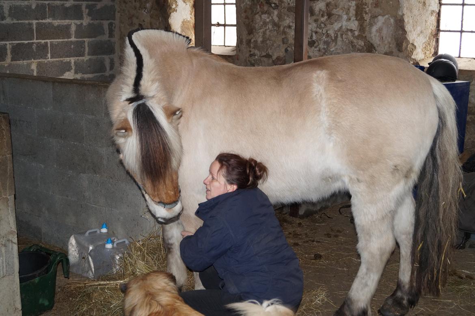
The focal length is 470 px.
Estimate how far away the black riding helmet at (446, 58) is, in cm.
498.0
